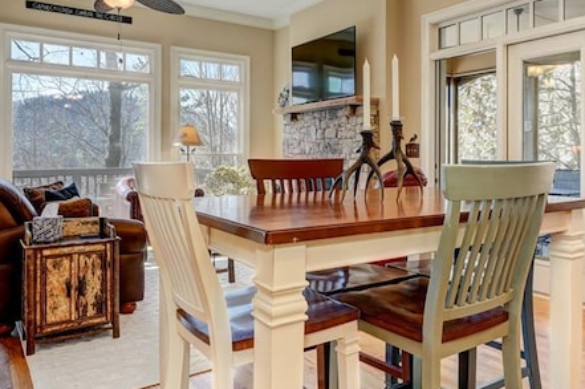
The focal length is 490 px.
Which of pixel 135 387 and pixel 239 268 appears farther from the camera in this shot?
pixel 239 268

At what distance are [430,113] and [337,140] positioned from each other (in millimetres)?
1160

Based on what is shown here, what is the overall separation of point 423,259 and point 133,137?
4635 millimetres

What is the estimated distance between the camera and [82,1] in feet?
18.2

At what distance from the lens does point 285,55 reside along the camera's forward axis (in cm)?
662

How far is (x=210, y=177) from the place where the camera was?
243 inches

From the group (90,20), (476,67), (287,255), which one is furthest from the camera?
(90,20)

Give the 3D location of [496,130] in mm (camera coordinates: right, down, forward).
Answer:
(1677, -521, 3854)

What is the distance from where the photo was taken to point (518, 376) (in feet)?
4.84

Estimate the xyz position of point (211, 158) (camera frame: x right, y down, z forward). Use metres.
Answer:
(-1.05, -0.48, 6.52)

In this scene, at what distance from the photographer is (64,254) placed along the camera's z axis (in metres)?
2.79

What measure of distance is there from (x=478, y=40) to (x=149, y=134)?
3.96m

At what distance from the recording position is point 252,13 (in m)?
6.43

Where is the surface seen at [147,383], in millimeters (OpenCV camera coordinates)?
(-652, 855, 2372)

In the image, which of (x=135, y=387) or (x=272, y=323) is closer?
(x=272, y=323)

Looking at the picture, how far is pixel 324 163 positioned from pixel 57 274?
1559 mm

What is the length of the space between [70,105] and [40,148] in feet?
1.84

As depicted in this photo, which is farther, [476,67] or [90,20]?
[90,20]

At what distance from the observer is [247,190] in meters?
6.10

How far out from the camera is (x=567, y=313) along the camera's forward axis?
5.52ft

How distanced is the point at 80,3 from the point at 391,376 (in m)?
5.33

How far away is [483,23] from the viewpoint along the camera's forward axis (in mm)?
3858

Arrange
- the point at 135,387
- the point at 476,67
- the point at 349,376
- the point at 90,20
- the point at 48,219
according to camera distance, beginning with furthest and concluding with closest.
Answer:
the point at 90,20 > the point at 476,67 > the point at 48,219 > the point at 135,387 > the point at 349,376
